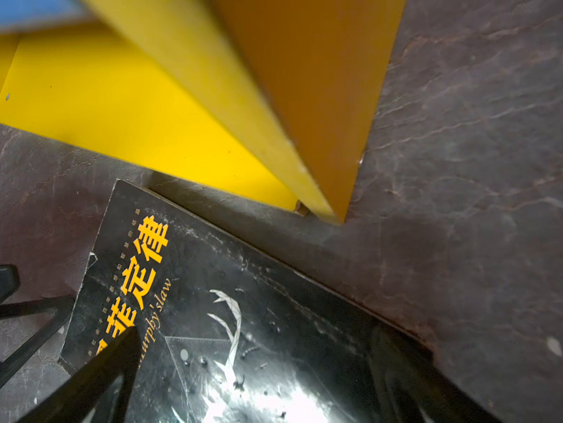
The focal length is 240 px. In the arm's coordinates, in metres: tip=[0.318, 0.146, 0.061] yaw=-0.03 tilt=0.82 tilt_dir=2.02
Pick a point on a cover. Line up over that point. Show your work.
Cover: pixel (247, 311)
Where the gripper would land: (277, 324)
Offset right in the image ≈ -0.016 m
Offset up in the image ≈ 0.005 m
Image right, in the arm's axes = (cos(yaw), sin(yaw)) = (cos(-0.03), sin(-0.03)) = (1.000, -0.030)
Image up, in the arm's axes = (-sin(yaw), cos(yaw)) = (0.030, 1.000)
Move = offset right × image right + offset up × image up = -0.016 × (1.000, -0.030) + 0.005 × (0.030, 1.000) = (-0.016, 0.005) m
New position = tip + move = (0.318, 0.146) + (-0.016, 0.005) = (0.302, 0.151) m
Length of the move = √((-0.016)² + 0.005²) = 0.017 m
Lined up to begin with (within 0.02 m)? 0.017 < 0.02, so yes
